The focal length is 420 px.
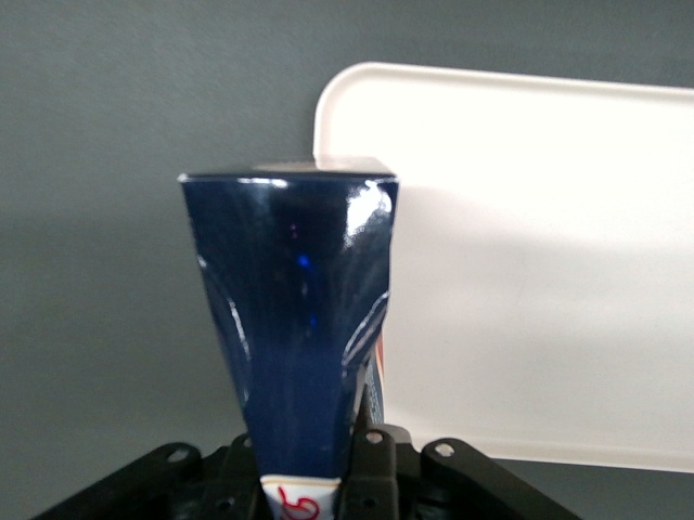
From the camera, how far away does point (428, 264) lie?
235 mm

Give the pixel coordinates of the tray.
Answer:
(521, 270)

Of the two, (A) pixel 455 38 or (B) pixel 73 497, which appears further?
(A) pixel 455 38

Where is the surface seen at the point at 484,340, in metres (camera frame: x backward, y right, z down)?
(-0.259, 0.083, 0.046)

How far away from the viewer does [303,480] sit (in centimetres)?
9.6

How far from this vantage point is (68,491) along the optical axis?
1.016 ft

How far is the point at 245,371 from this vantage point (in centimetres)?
9.2

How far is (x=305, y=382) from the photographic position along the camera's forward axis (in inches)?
3.58

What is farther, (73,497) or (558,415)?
(558,415)

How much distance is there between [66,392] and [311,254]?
0.291 m

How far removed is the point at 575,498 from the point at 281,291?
0.318 metres

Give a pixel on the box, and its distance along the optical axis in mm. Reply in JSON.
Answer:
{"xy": [293, 326], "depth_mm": 88}

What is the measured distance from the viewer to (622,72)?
211 mm

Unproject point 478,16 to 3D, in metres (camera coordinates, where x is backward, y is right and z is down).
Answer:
(-0.207, 0.064, -0.124)

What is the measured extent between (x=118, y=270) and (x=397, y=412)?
200 millimetres

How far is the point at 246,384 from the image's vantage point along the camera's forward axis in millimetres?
92

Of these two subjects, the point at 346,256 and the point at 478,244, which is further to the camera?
the point at 478,244

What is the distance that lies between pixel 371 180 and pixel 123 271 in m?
0.231

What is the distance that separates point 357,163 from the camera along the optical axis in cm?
18.4
